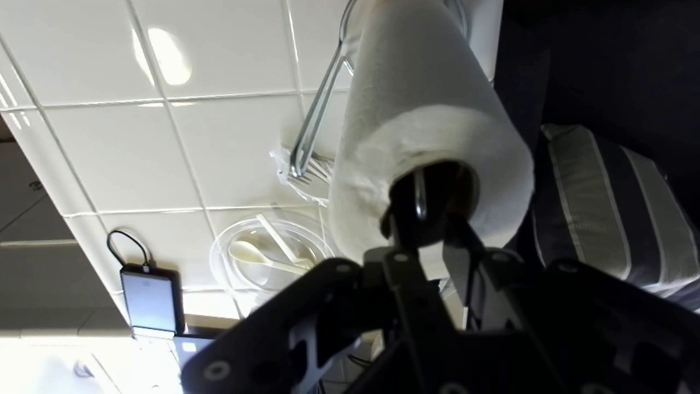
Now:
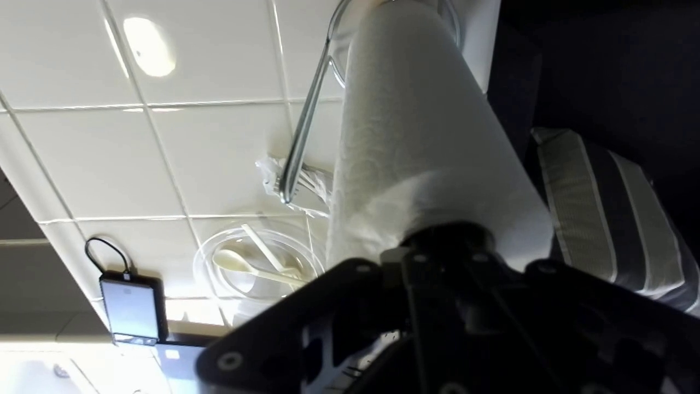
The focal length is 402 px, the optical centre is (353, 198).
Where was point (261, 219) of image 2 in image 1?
[275, 210]
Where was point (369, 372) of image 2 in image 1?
on the gripper
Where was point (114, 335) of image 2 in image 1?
[133, 328]
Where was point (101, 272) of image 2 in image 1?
[122, 265]
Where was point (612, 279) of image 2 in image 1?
[626, 273]
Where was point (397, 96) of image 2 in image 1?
[403, 61]
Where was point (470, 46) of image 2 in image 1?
[476, 38]
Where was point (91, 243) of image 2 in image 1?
[112, 236]
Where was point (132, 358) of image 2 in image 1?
[150, 352]
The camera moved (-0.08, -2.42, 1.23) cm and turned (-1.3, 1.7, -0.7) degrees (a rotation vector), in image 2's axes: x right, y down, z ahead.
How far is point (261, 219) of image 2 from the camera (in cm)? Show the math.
In image 1: (275, 210)
Lens distortion: small
Without the rotation = (275, 210) rotated by (1.3, -1.7, 0.7) degrees = (262, 200)
Disparity in y = 200 - 219 = -19 px
Pixels from centre = 200 - 198 = 2 px
Depth = (focal length · move down - pixels from centre · move ahead) / disparity = (402 · (-2.42) - 2 · 1.23) / (-19) = (-972.84 - 2.46) / (-19) = -975.3 / (-19) = 51.3 cm
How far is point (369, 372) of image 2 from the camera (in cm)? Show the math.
In image 1: it moves with the camera, so can't triangulate
Depth by eye ≈ 8.5 cm
